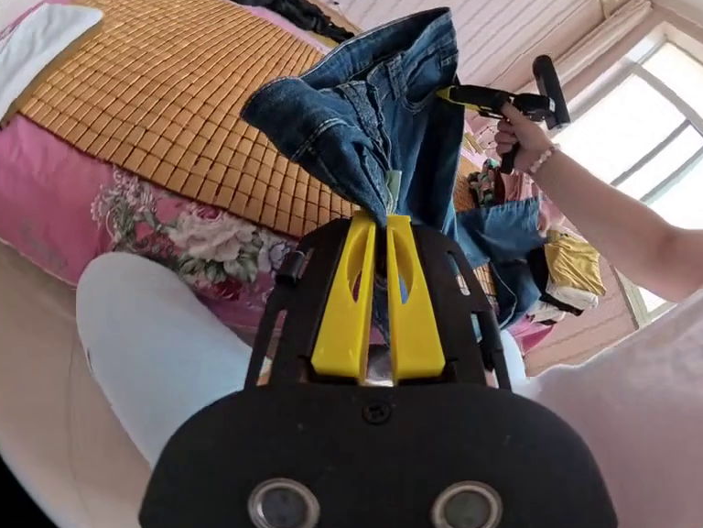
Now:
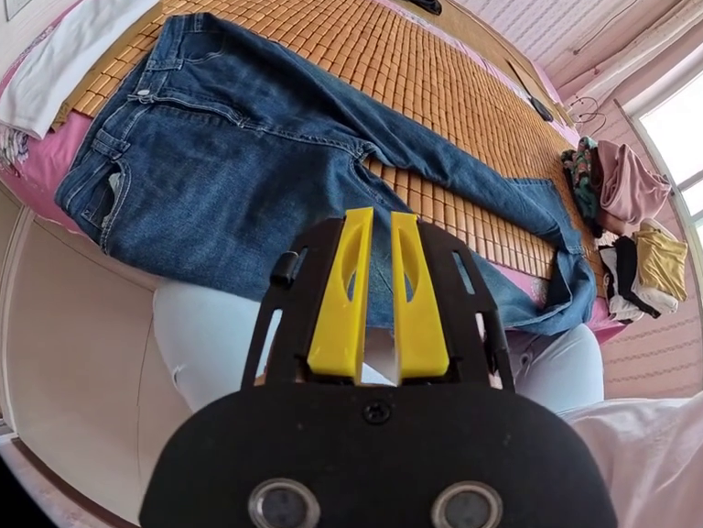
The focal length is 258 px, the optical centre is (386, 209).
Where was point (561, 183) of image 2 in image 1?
[468, 202]
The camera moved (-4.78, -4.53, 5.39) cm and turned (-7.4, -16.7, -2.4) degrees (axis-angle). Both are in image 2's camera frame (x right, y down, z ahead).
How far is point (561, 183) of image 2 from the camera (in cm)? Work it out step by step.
Same point in image 1: (468, 202)
Lens distortion: too large to triangulate
Depth ≈ 93.9 cm
